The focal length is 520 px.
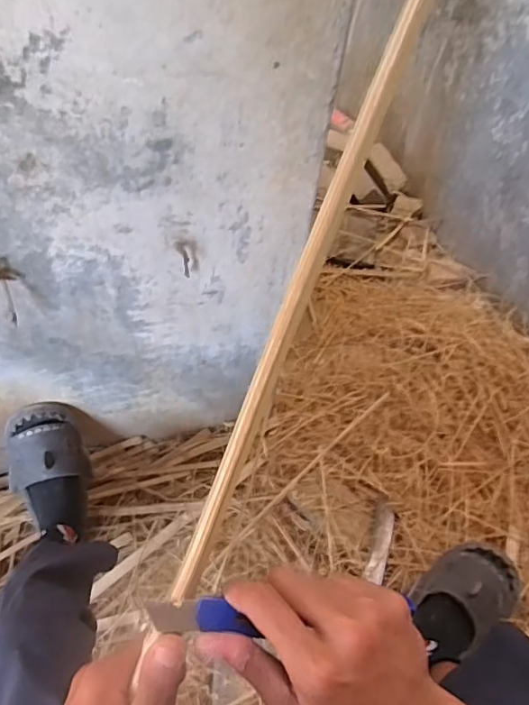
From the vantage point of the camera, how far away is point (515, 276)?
1.381 meters

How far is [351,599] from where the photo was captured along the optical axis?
289 millimetres

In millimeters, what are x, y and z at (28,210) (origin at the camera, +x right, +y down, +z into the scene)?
(-285, -166, 618)

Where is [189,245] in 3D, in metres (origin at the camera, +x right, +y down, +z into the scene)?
(-0.108, -0.142, 0.734)

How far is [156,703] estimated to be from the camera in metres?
0.262

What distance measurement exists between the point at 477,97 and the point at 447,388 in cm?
72.8

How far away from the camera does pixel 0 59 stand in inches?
19.77

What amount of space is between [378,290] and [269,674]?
4.172 ft

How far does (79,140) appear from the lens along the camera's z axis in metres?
0.583

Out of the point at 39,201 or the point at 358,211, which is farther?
the point at 358,211

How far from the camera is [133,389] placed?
926mm

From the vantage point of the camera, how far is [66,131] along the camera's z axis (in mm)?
571

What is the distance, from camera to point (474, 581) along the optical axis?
0.812 meters

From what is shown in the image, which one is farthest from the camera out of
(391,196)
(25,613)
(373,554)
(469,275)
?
(391,196)

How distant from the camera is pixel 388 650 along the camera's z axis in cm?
27.9

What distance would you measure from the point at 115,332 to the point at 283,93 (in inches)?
15.88

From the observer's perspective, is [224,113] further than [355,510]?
No

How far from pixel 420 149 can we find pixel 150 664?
1.632m

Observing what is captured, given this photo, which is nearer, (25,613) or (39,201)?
(25,613)

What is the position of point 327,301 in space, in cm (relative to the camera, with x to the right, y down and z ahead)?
(15.5, -12.2, 142.5)

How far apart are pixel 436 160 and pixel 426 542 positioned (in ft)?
3.561

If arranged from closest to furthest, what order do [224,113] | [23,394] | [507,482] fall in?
[224,113] → [23,394] → [507,482]

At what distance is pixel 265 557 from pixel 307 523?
104mm
